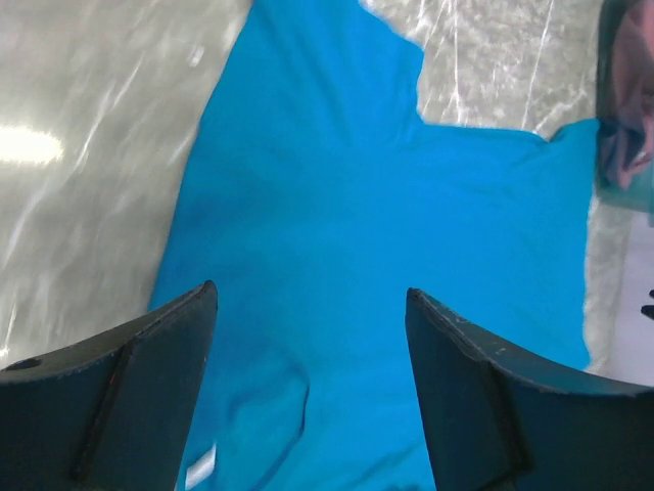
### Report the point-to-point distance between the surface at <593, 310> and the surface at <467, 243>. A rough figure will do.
39 centimetres

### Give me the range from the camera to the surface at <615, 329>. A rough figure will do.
74 centimetres

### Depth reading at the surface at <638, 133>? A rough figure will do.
53 centimetres

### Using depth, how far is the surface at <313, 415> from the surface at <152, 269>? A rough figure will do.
18 centimetres

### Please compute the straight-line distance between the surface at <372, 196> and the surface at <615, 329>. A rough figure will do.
66 centimetres

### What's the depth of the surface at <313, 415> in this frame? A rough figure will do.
34 centimetres

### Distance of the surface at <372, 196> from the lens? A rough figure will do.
34 centimetres

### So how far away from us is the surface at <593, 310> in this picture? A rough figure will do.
66 centimetres

